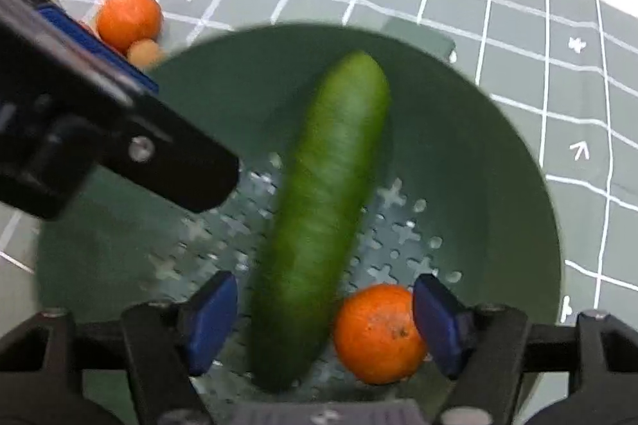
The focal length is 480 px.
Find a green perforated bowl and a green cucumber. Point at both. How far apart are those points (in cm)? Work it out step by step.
Green perforated bowl: pixel (495, 147), depth ≈ 19.1 cm
Green cucumber: pixel (321, 218), depth ≈ 19.6 cm
Difference across the image ≈ 7.7 cm
Depth difference = 19.6 - 19.1 = 0.5 cm
Total distance = √(difference across the image² + depth difference²) = √(7.7² + 0.5²) = 7.7 cm
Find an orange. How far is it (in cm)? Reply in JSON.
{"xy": [378, 333], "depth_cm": 18.9}
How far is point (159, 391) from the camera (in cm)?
6.3
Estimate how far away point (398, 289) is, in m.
0.203
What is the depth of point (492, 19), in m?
0.323
